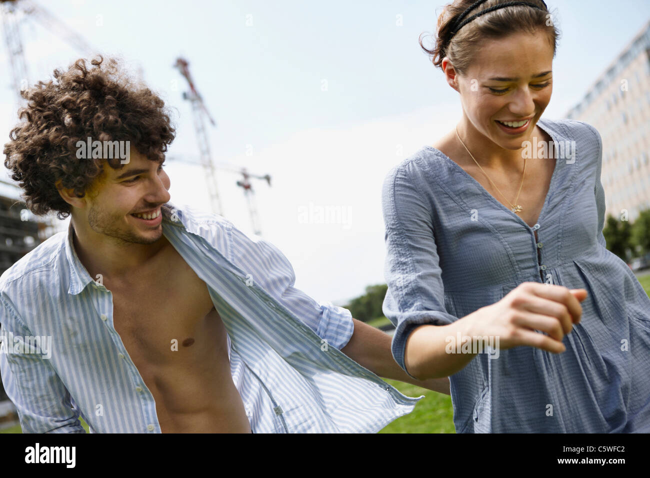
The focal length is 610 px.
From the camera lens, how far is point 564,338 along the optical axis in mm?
2002

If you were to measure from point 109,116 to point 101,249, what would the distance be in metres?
0.79

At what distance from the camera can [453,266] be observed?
2.08 m

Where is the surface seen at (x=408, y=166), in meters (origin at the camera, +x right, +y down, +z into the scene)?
(0.30, -0.26, 2.16)

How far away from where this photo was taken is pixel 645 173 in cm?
7569

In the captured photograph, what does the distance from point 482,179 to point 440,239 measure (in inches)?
11.2

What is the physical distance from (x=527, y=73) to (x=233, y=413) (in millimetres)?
2679

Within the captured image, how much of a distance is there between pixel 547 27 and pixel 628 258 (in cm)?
5828

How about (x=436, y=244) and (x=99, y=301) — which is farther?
(x=99, y=301)

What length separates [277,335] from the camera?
3.23 metres

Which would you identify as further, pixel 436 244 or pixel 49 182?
pixel 49 182

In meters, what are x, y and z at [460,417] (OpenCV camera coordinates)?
(0.48, 0.64, 2.17)

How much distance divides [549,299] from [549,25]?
1108 millimetres

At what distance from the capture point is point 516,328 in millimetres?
1431

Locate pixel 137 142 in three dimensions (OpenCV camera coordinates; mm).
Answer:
(-1072, -550, 3475)

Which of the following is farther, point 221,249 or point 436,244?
point 221,249

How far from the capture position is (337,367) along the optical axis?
322 centimetres

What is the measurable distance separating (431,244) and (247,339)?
1.72m

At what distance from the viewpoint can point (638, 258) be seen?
187 feet

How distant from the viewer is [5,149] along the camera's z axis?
392 cm
